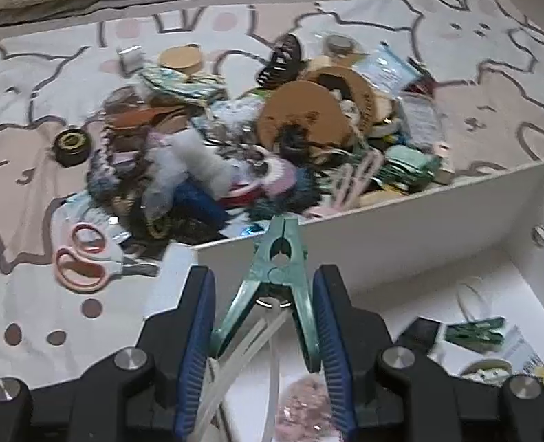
Input: Please tell me the depth of the green clamp at (275,271) as seen from the camera. In m, please.
Output: 0.126 m
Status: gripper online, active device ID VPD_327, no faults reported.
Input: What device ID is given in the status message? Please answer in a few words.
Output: VPD_327
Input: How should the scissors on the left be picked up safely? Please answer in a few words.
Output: By the handles, avoiding the blades
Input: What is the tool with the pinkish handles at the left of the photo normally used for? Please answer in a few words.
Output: Cutting paper or fabric
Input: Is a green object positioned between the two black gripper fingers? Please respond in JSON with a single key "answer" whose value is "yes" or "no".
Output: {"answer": "yes"}
